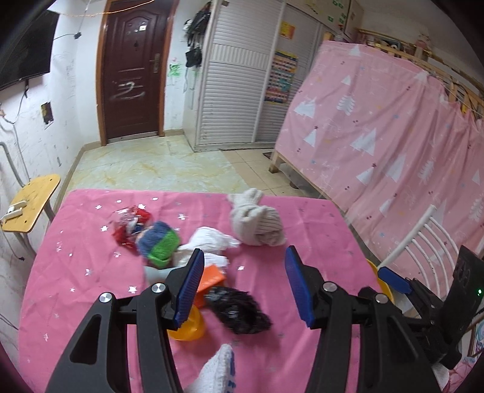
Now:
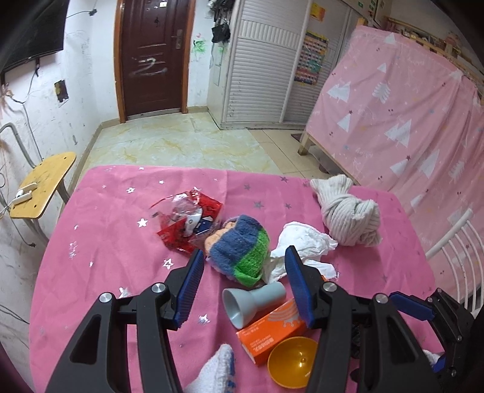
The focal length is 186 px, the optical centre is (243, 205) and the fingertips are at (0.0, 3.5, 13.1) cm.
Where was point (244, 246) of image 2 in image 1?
[155, 239]
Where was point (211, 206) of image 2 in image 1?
[143, 215]
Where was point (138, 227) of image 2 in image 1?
[101, 231]
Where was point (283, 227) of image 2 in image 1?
[195, 230]
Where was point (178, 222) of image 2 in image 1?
[122, 226]
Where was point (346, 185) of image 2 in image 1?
[255, 196]
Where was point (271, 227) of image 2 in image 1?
[188, 231]
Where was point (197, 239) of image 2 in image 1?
[132, 237]
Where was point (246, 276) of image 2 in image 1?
[156, 259]
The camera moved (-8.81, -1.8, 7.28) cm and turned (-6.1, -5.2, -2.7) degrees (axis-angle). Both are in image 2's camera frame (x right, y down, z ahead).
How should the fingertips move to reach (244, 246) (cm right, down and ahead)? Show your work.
Same point in image 1: (155, 239)
Lens distortion: too large to triangulate
Depth by eye ≈ 14.2 cm
Right of the camera = (x − centre x) × depth / focal length = (244 − 243) × 14.2 / 186 = 0.1 cm
Down from the camera = (y − centre y) × depth / focal length = (246 − 205) × 14.2 / 186 = 3.1 cm
Offset = (right, down, depth) − fingertips = (0.1, 3.1, 14.2) − (0.0, 3.5, 13.1) = (0.1, -0.4, 1.1) cm
Would closing now pinch that exact spot? maybe
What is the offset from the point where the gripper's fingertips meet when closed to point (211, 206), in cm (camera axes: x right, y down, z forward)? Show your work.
Same point in image 1: (143, 215)
Lens distortion: too large to triangulate
Depth by eye ≈ 17.5 cm
Right of the camera = (x − centre x) × depth / focal length = (211 − 243) × 17.5 / 186 = -3.0 cm
Down from the camera = (y − centre y) × depth / focal length = (206 − 205) × 17.5 / 186 = 0.1 cm
Offset = (right, down, depth) − fingertips = (-3.0, 0.1, 17.5) − (0.0, 3.5, 13.1) = (-3.0, -3.4, 4.4) cm
Would closing now pinch that exact spot? no
